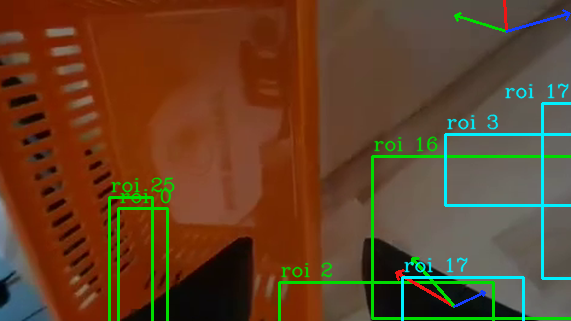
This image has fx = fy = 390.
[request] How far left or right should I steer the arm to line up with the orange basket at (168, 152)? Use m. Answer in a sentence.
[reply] Compared with the fingertips, the orange basket at (168, 152) sits off to the side by 0.064 meters to the left.
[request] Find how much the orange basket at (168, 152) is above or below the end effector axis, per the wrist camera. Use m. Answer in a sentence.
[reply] In the eye-in-hand camera, the up/down gap between the gripper's aim and the orange basket at (168, 152) is 0.009 meters up.
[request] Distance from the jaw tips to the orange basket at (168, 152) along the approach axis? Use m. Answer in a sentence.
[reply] The along-axis distance from the fingertips to the orange basket at (168, 152) works out to 0.088 meters.
